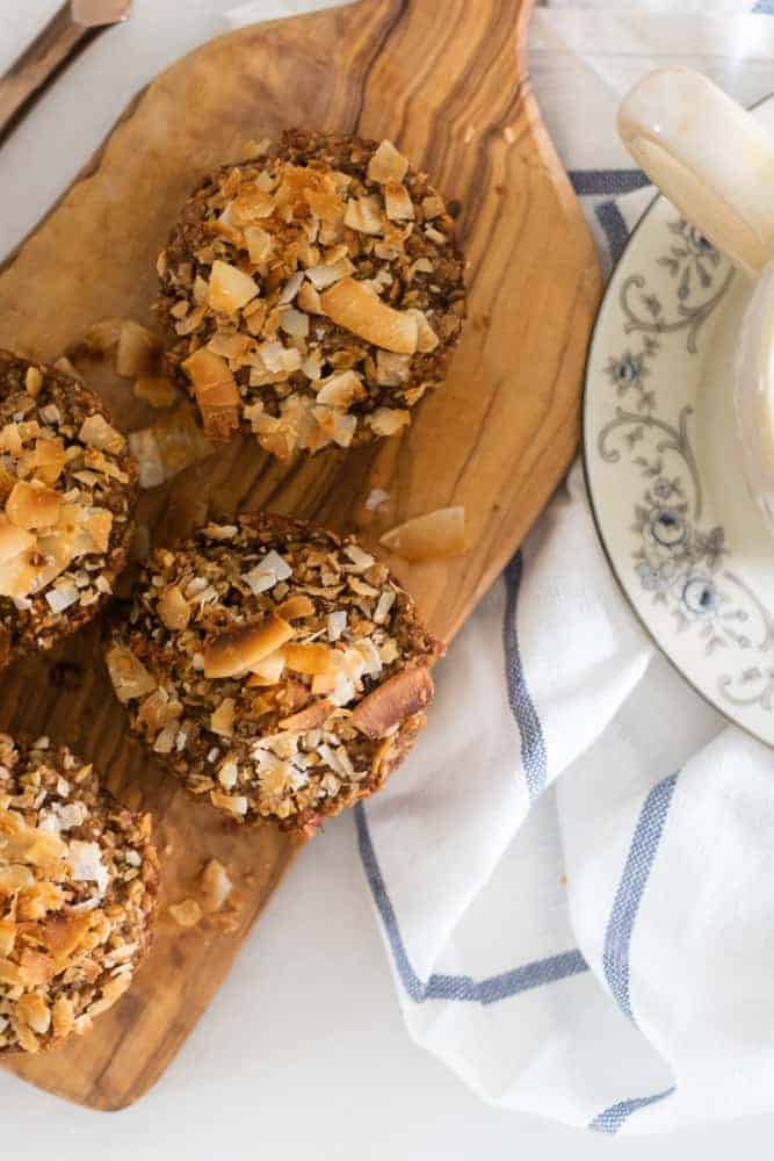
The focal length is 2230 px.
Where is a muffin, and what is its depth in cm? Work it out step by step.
Location: (274, 668)
Edges: (137, 589), (409, 747)
Size in the image = sqrt((409 - 137)**2 + (747 - 589)**2) = 315 px
Actual size ~ 7.0 cm
Depth = focal length * actual size / size in the image = 2230 * 7.0 / 315 = 49.6 cm
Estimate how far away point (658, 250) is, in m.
0.518
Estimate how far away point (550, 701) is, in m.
0.536
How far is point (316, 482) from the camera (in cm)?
53.4
